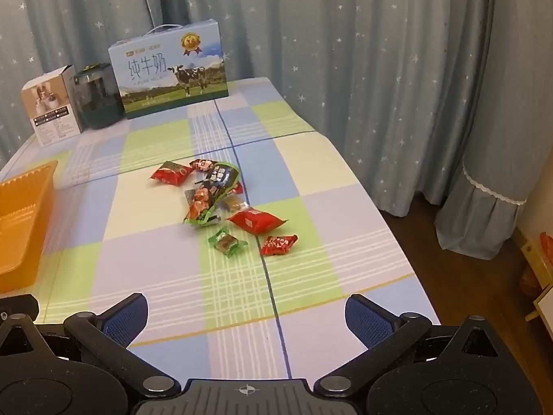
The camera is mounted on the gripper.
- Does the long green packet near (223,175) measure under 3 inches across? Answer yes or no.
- yes
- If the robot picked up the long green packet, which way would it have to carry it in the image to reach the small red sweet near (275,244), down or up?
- down
